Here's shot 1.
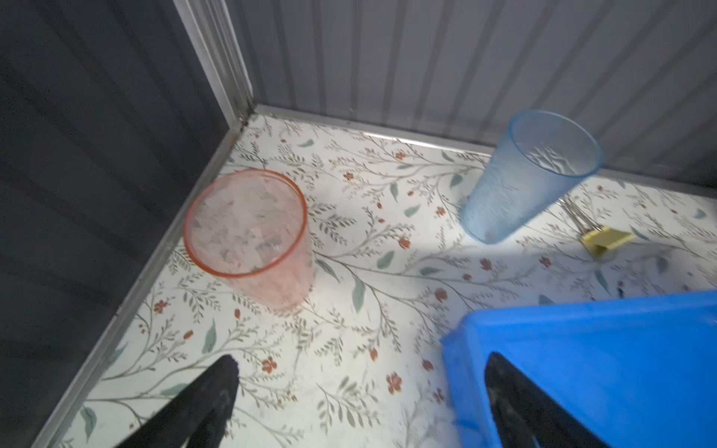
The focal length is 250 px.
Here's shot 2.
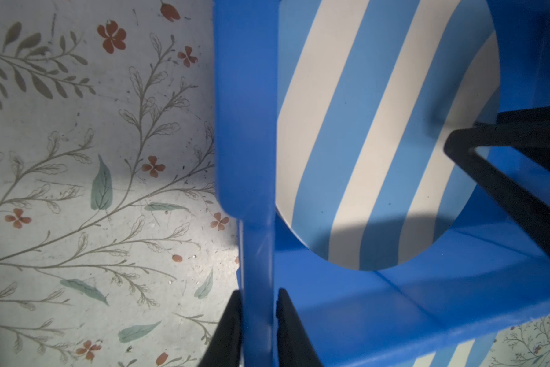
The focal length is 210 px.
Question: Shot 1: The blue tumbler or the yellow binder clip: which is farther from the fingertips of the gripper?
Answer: the yellow binder clip

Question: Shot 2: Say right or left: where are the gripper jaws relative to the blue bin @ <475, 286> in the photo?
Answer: left

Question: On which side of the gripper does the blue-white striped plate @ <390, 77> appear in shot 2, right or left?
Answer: right

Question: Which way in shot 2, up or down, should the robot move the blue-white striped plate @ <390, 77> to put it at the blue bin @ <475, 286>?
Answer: down

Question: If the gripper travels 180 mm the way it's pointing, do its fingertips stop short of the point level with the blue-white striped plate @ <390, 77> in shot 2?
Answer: no

